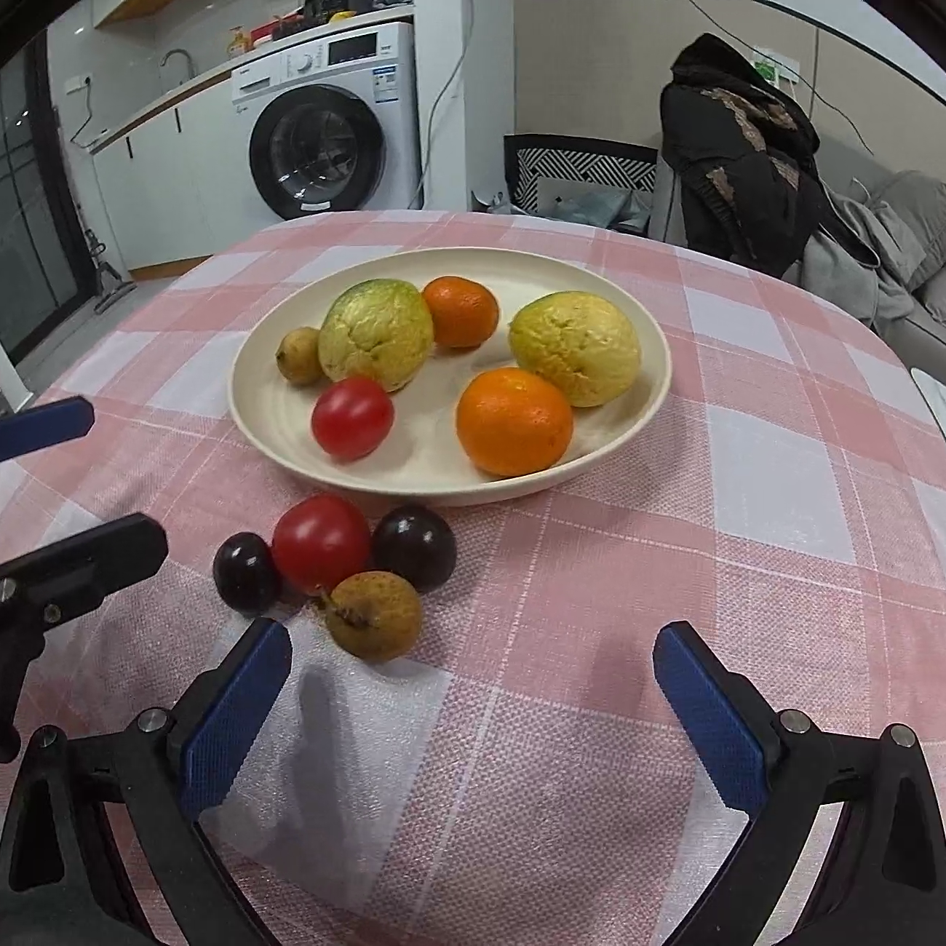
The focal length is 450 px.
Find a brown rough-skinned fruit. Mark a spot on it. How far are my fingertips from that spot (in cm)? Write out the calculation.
Where the fingertips would meet: pixel (475, 626), depth ≈ 12.9 cm
Brown rough-skinned fruit: pixel (375, 615), depth ≈ 10.8 cm
Ahead = object depth - fingertip depth = 10.8 - 12.9 = -2.1 cm
Right of the fingertips ≈ -2.5 cm
Down from the fingertips ≈ -0.8 cm
Total distance = sqrt(ahead^2 + right^2 + down^2) = sqrt((-2.1)^2 + (-2.5)^2 + (-0.8)^2) = 3.4 cm
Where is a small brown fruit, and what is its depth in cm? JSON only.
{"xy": [300, 355], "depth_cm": 17.6}
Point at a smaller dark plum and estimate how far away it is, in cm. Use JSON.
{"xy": [247, 572], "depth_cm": 11.9}
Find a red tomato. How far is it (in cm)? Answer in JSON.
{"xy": [353, 417], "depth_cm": 15.0}
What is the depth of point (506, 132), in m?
1.096
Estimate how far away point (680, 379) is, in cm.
20.0
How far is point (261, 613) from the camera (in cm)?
13.0
